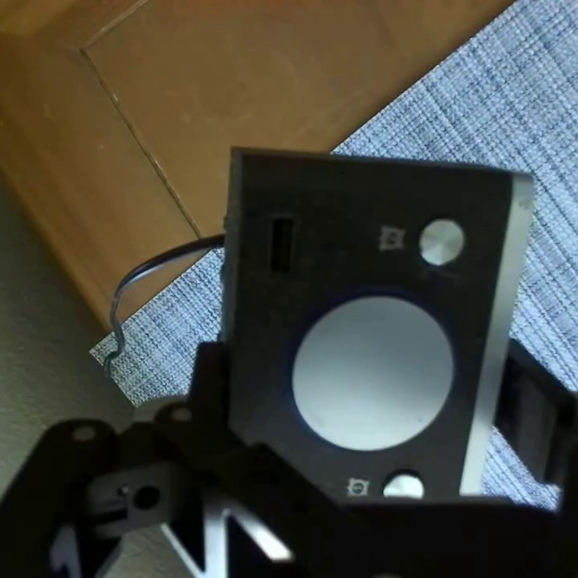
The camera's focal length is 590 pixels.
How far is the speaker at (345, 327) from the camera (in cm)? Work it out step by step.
True span ≈ 6.8 cm
Endpoints: (222, 318), (507, 340)
Span in pixels = √((507 − 222)² + (340 − 318)²) = 286 px
Distance from the camera = focal length × true span / span in pixels = 590 × 6.8 / 286 = 14.0 cm
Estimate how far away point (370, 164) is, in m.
0.130
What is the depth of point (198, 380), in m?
0.136
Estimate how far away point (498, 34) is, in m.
0.303
